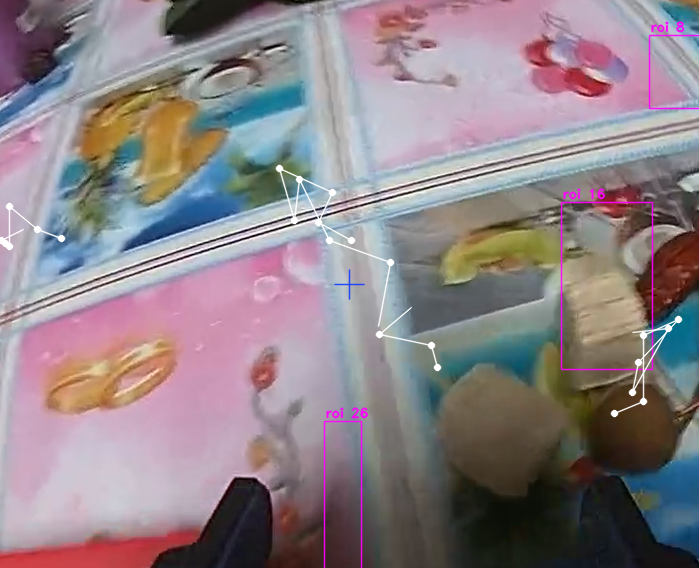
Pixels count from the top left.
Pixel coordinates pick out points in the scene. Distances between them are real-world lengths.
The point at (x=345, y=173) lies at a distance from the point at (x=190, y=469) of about 11.5 centimetres.
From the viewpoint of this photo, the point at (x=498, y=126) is 22.1 centimetres away.
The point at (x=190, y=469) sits 17.2 centimetres from the camera.
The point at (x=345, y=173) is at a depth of 22.5 centimetres.
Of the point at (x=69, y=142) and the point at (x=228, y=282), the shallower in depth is the point at (x=228, y=282).
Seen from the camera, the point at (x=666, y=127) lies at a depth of 20.2 centimetres.
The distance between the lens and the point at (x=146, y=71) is 31.6 centimetres.
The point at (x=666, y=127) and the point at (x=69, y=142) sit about 27.5 centimetres from each other.
